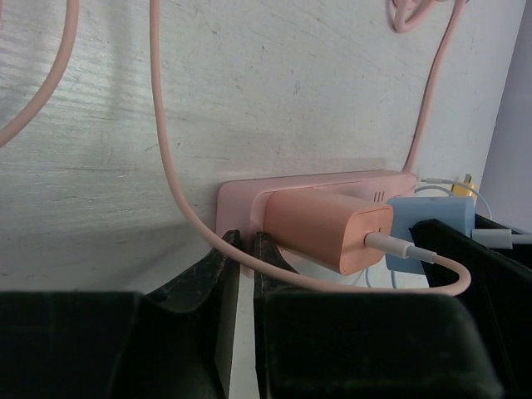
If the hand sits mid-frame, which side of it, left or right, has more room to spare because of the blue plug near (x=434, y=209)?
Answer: left
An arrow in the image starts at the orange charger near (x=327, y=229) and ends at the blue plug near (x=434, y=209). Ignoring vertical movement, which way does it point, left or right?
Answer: right
